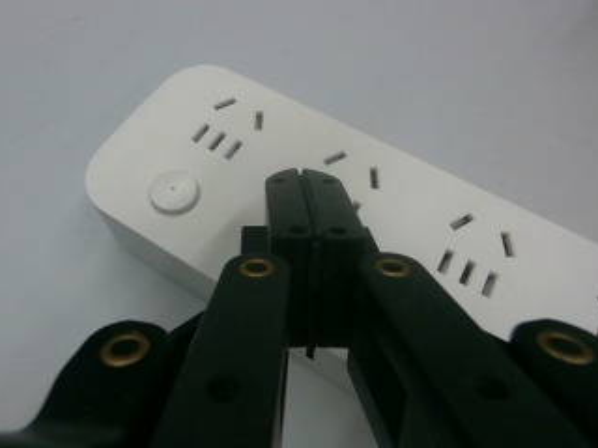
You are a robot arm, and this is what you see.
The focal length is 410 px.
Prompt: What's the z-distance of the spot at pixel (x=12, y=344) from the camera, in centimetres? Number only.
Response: 12.6

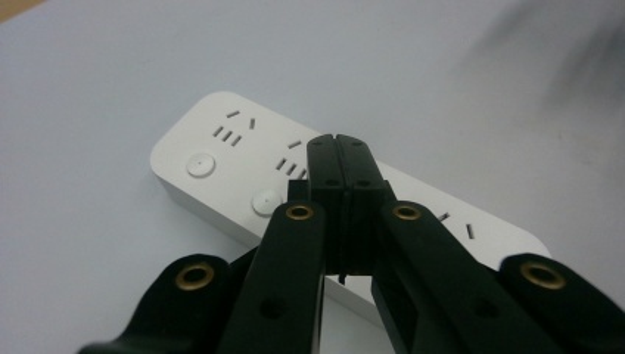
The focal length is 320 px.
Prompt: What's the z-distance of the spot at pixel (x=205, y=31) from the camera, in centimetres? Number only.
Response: 26.8

